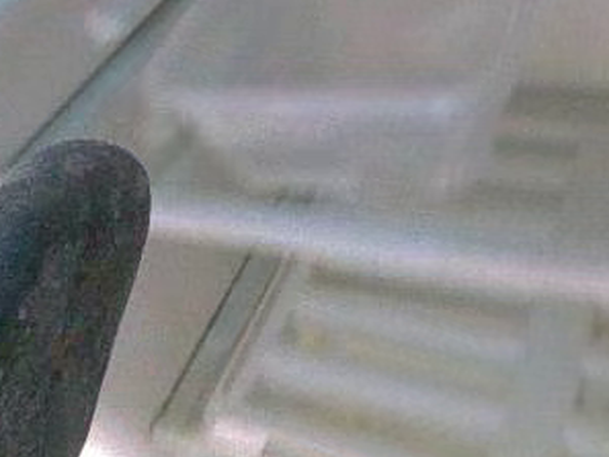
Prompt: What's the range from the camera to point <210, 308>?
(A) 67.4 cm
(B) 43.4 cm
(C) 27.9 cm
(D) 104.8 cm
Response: (B)

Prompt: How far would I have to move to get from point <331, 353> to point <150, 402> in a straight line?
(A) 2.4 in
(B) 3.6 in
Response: (B)

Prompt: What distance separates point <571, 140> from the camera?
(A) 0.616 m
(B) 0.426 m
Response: (B)

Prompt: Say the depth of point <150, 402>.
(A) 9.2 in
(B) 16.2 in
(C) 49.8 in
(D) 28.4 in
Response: (B)

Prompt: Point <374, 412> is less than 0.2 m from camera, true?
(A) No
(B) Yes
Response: (A)

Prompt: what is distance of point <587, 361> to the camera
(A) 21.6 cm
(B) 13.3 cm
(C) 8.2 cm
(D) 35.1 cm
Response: (D)

